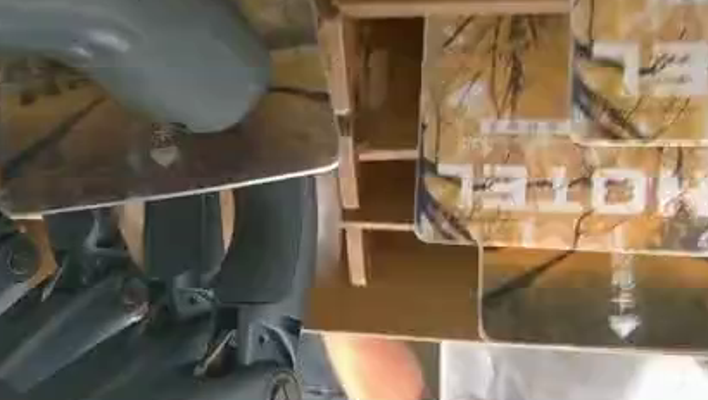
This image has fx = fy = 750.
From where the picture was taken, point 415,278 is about 0.19 metres away.
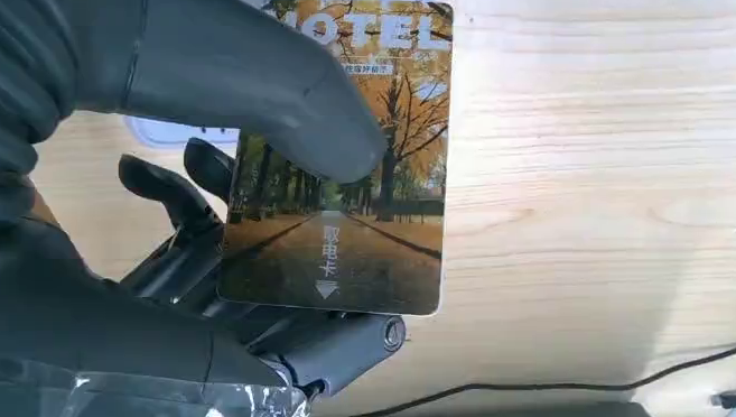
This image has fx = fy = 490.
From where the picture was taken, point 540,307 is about 0.37 metres away.
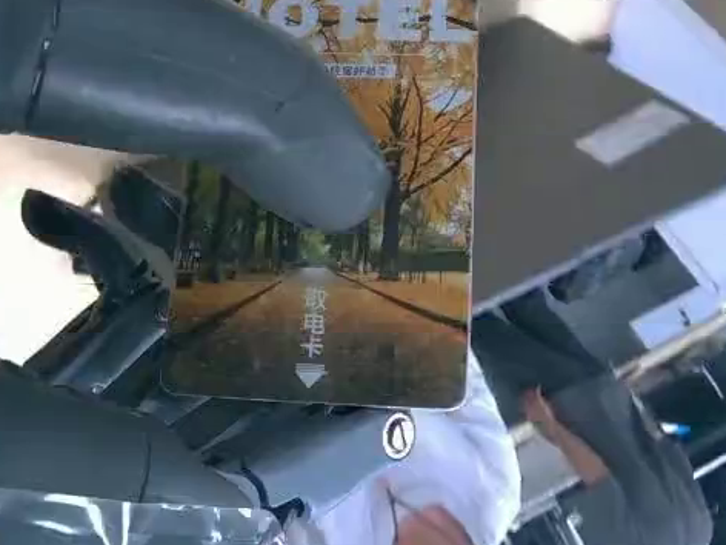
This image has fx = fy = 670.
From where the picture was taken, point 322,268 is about 0.12 metres away.
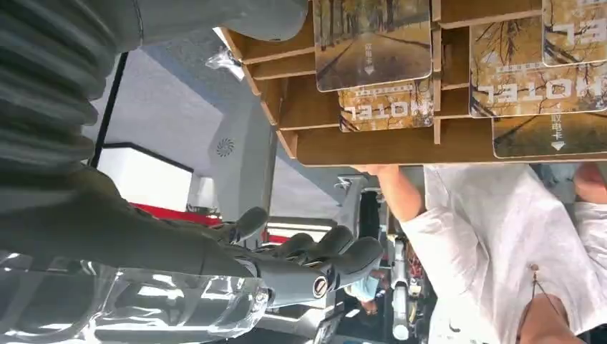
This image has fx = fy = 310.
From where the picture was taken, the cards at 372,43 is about 0.15 metres away.
